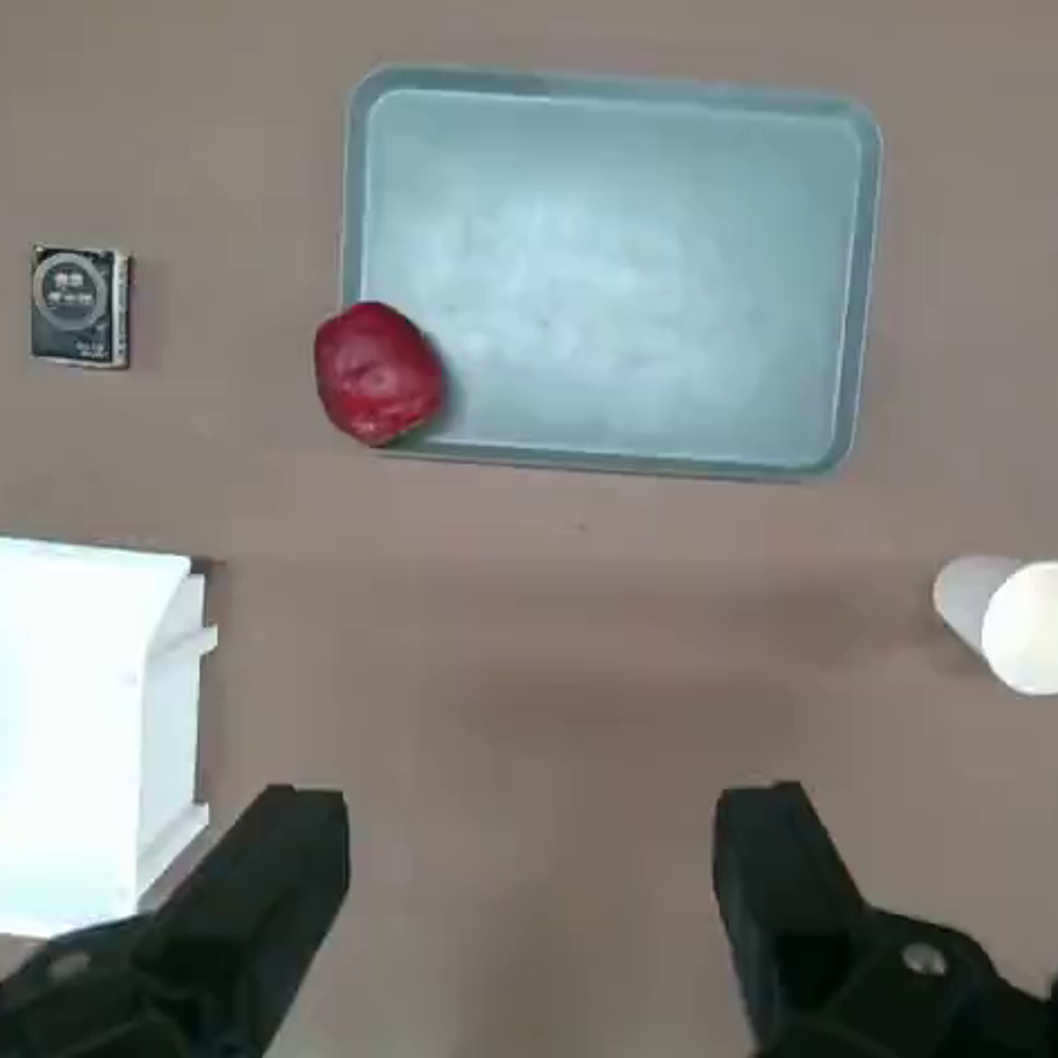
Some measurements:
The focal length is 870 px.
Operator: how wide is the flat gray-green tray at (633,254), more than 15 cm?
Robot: Yes
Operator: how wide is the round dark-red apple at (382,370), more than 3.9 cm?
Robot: Yes
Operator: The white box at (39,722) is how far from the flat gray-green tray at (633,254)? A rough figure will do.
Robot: 50 cm
